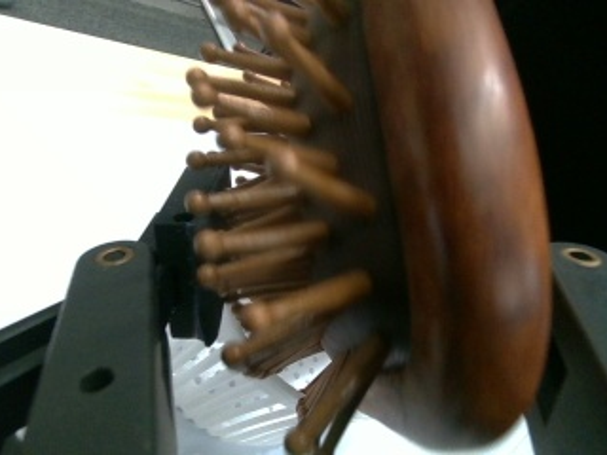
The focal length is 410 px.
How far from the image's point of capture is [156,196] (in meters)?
0.246

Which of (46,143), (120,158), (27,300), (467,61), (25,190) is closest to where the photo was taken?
(467,61)

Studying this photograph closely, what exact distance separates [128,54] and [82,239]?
192 millimetres

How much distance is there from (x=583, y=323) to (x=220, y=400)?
0.142 metres

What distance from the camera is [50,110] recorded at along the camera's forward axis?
23.6 cm

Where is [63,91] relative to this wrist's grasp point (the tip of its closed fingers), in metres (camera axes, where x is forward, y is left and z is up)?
(0.161, 0.162, 0.085)

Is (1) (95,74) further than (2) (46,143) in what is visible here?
Yes

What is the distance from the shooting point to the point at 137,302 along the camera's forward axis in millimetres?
68

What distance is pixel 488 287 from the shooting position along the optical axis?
0.053 meters

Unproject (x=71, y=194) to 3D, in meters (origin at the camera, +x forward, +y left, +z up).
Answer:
(0.215, 0.123, 0.018)

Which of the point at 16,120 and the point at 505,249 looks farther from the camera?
the point at 16,120

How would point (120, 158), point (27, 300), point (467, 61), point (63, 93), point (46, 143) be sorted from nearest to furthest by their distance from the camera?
point (467, 61) < point (27, 300) < point (46, 143) < point (120, 158) < point (63, 93)

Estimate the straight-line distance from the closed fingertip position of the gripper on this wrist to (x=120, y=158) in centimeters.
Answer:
18.3

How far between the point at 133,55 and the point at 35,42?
0.230 feet

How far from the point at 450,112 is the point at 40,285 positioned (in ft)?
0.639

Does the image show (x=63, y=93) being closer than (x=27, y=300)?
No

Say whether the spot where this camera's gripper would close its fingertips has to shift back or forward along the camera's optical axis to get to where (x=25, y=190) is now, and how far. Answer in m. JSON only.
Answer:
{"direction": "forward", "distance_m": 0.095}

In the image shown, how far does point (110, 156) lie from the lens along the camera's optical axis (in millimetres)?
242

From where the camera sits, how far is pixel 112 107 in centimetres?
28.7

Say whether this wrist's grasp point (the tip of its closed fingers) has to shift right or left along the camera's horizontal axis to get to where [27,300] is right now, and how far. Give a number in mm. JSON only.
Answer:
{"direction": "left", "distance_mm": 124}

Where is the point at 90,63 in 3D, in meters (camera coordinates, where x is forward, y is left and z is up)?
(0.296, 0.156, 0.120)

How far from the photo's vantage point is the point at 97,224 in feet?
0.705

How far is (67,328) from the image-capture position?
0.206 ft

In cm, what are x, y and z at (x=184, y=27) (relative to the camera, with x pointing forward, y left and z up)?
(157.3, 45.6, 77.1)

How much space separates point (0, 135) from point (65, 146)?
0.098 feet

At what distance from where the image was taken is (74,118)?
24.3 cm

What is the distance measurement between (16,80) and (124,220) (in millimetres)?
123
